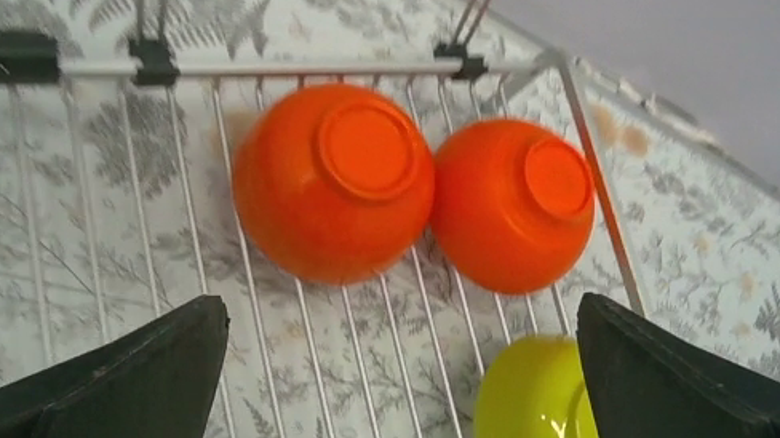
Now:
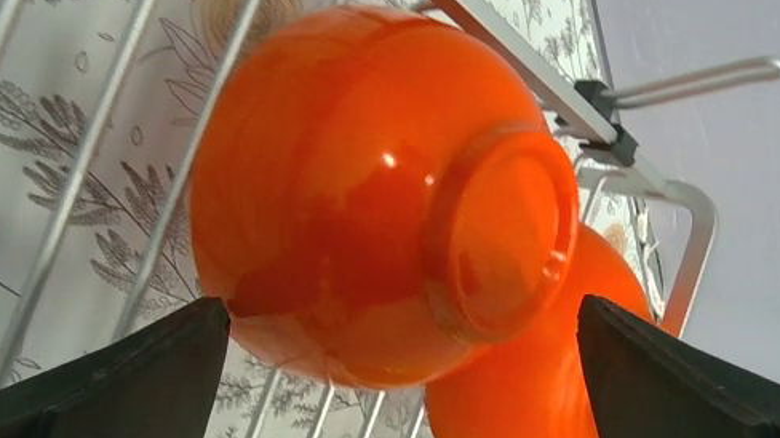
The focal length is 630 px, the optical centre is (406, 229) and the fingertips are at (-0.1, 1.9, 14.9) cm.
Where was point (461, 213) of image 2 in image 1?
[324, 155]
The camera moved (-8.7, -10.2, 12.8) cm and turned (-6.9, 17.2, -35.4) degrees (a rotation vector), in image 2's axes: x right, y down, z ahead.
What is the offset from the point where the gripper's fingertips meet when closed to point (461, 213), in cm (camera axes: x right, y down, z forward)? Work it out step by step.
In image 1: (324, 155)
Lens distortion: small
Without the rotation = (324, 155) rotated by (6.9, -17.2, 35.4) degrees = (217, -26)
Parallax in x = 217 - 461 = -244 px
Pixels from centre = 217 - 406 = -189 px
Depth = (focal length · move right - pixels from centre · move ahead) / parallax = (630 · (-8.7) - (-189) · 12.8) / (-244) = (-5481 - (-2419.2)) / (-244) = -3061.8 / (-244) = 12.5 cm
Right of the camera = (x - centre x) · depth / focal length = (461 - 406) · 12.5 / 630 = 1.1 cm
Down from the camera = (y - centre y) · depth / focal length = (213 - 229) · 12.5 / 630 = -0.3 cm
From the fingertips = (right, down, depth) - fingertips = (1.1, -0.3, 12.5) - (-0.1, 1.9, 14.9) = (1.2, -2.2, -2.4) cm
Between the fingers? no
